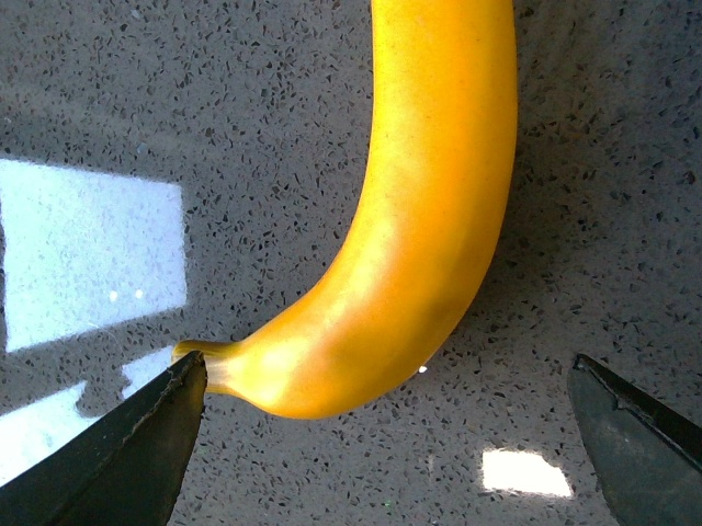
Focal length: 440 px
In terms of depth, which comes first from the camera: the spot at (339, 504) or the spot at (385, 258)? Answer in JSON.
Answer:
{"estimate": "spot at (385, 258)"}
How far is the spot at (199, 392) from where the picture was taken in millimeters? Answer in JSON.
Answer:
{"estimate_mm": 94}
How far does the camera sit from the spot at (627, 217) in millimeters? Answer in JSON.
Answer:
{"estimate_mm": 127}
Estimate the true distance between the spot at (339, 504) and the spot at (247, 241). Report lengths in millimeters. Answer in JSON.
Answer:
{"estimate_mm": 98}
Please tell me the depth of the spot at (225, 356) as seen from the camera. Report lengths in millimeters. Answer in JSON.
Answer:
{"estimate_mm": 132}
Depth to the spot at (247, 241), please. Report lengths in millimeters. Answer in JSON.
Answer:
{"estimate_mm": 154}
